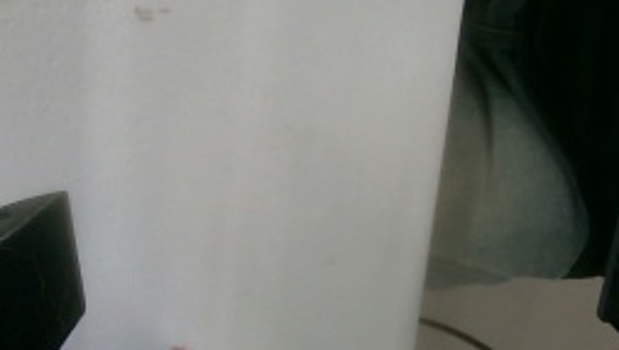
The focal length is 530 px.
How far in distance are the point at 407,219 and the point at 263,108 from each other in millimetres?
107

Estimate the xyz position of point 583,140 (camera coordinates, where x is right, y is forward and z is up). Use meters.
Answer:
(0.201, 0.399, 0.025)

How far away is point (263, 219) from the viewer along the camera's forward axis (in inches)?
11.64

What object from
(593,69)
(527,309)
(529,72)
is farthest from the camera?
(527,309)

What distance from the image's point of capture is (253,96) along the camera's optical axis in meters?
0.277

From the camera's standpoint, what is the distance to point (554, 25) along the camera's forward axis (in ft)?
1.293

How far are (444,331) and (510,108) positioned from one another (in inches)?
35.88

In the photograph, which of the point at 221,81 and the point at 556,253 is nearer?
the point at 221,81

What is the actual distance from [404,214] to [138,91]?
0.162 metres

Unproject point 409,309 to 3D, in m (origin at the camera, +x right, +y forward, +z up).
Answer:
(0.062, 0.331, -0.084)

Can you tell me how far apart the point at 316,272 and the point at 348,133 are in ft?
0.276

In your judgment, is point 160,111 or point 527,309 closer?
point 160,111

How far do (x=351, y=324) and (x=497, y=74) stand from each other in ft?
0.781

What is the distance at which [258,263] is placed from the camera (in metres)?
0.302

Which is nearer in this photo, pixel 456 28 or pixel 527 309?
pixel 456 28

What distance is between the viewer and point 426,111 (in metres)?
0.297

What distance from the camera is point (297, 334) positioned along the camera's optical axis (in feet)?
1.049

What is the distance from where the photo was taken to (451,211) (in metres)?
0.415

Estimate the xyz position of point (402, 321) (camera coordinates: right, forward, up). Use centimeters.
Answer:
(5.8, 33.2, -9.2)

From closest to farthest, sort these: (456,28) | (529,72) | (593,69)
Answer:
1. (456,28)
2. (593,69)
3. (529,72)

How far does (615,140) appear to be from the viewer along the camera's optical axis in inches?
15.13

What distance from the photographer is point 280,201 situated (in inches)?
11.61

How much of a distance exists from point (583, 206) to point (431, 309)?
82.5cm
